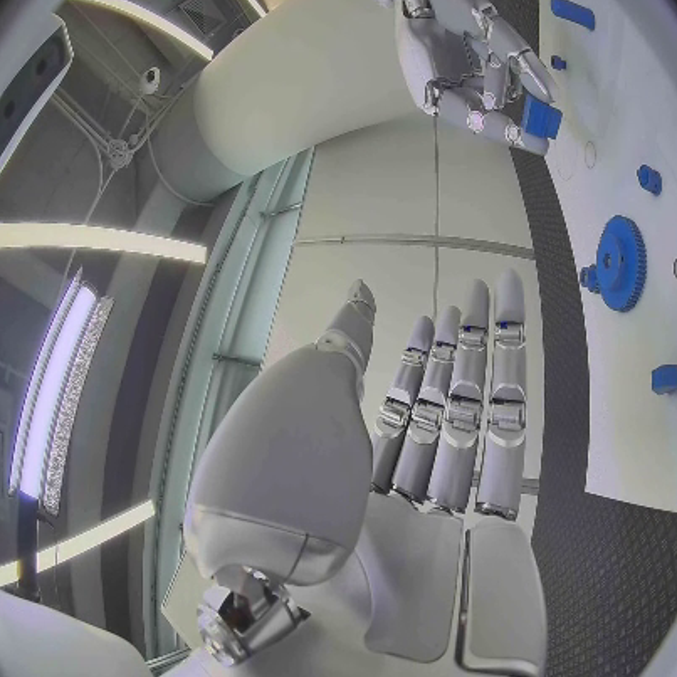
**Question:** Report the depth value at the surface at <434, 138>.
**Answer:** Approx. 1.182 m.

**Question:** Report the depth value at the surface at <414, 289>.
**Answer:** Approx. 1.003 m.

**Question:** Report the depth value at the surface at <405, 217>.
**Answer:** Approx. 1.116 m.

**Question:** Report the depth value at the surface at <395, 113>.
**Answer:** Approx. 1.188 m.

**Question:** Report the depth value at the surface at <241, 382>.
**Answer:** Approx. 1.719 m.

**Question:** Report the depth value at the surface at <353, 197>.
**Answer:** Approx. 1.293 m.

